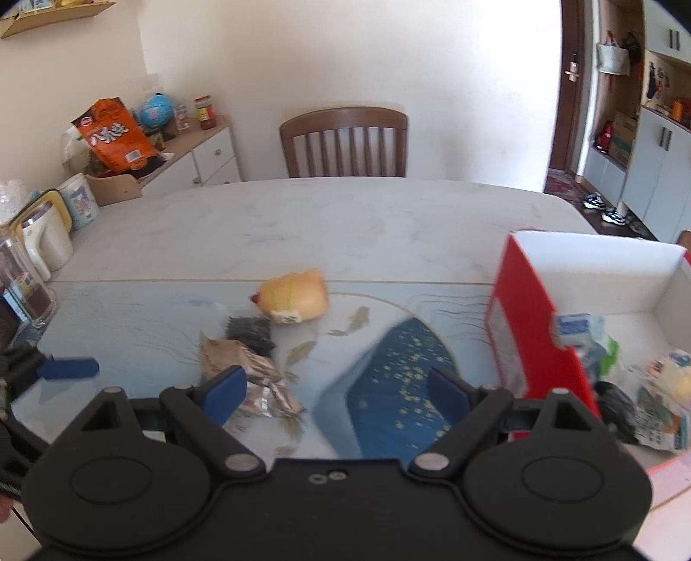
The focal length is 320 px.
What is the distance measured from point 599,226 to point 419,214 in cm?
221.1

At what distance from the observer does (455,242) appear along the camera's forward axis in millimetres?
410

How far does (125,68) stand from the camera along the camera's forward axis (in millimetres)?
815

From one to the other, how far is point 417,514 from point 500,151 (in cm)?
130.9

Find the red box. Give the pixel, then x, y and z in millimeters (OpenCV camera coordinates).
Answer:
(540, 341), at (138, 32, 187)

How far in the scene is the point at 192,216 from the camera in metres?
0.54

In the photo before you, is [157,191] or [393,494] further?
[157,191]

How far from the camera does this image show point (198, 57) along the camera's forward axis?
89.8 centimetres

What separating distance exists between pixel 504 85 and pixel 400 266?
3.288 ft

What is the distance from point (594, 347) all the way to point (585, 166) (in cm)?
300.8

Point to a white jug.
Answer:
(45,242)

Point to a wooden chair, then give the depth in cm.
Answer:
[343,141], 108.0 cm

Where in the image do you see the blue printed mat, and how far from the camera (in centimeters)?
(388, 389), 26.5 centimeters

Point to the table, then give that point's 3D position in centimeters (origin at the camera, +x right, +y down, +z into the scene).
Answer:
[346, 224], at (1.2, -10.2, 46.0)

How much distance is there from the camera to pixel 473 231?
16.76 inches

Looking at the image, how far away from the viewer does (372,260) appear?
1.293 feet

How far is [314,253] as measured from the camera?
0.41 m

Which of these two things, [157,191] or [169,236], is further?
[157,191]

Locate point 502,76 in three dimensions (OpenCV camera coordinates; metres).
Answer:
(0.581, -0.774, 0.832)

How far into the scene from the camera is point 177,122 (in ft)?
3.44

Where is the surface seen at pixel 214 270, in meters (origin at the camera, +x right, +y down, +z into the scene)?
(-0.167, -0.033, 0.411)

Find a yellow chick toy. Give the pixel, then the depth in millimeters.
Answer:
(294,295), 300 millimeters

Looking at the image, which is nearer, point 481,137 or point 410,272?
point 410,272
